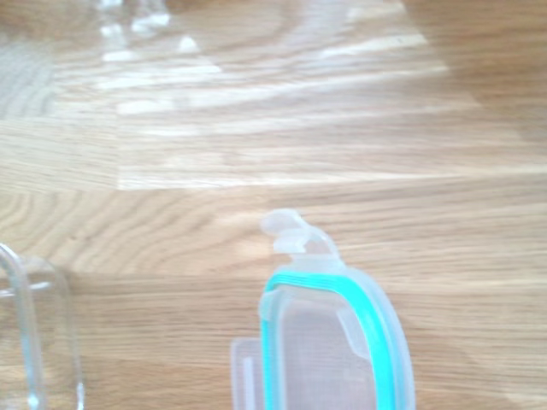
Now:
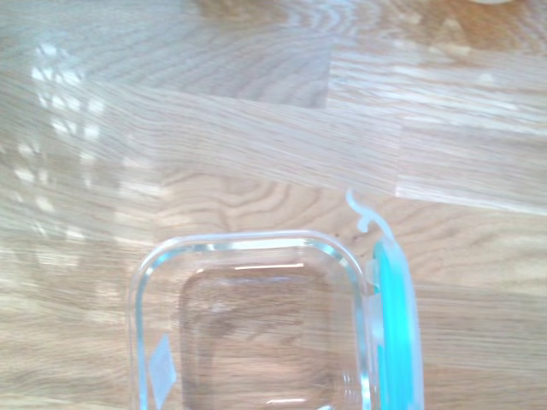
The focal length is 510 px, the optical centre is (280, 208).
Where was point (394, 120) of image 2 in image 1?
[110, 111]
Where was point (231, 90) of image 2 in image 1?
out of view
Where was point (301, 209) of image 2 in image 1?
[44, 217]
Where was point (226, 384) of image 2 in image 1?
out of view
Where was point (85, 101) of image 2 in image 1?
out of view
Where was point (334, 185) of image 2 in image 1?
[67, 188]
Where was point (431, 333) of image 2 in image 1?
[162, 329]
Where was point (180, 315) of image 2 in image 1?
out of view
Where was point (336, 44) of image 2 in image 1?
[56, 48]
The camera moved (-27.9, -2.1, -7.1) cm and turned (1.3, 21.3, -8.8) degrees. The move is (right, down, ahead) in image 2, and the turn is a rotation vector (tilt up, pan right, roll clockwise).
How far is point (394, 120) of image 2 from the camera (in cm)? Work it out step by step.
Match in image 1: (110, 111)
Lens distortion: small
With the camera's turn undone = (110, 111) rotated by (-1.3, -21.3, 8.8) degrees = (-119, 56)
Disparity in x = -119 - 394 = -513 px
Pixels from centre = -119 - 280 = -399 px
Depth = (focal length * move right - pixels from centre * move ahead) / disparity = (510 * (-27.9) - (-399) * (-7.1)) / (-513) = (-14229 - 2832.9) / (-513) = -17061.9 / (-513) = 33.3 cm
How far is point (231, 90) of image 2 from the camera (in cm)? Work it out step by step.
Match in image 1: out of view, so can't triangulate
Depth by eye ≈ 33.4 cm
